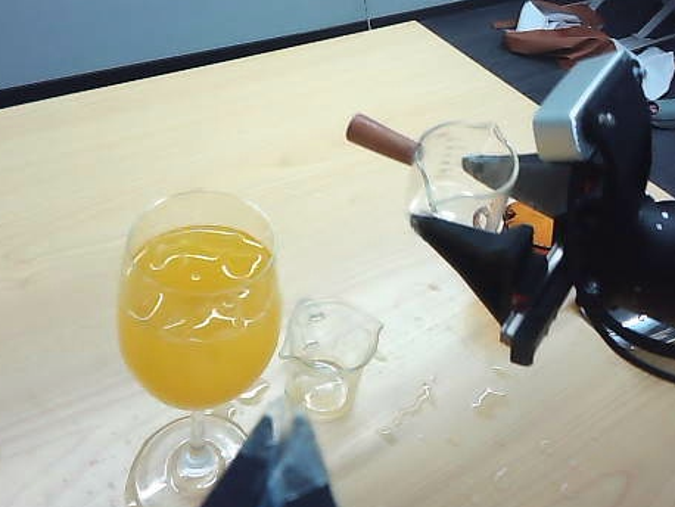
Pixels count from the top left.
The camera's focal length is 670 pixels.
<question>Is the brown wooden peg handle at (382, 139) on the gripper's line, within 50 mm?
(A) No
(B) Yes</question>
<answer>A</answer>
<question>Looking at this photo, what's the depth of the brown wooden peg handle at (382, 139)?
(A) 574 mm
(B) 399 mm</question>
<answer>B</answer>
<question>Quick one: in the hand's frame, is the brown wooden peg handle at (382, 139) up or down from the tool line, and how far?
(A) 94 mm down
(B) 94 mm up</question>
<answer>A</answer>
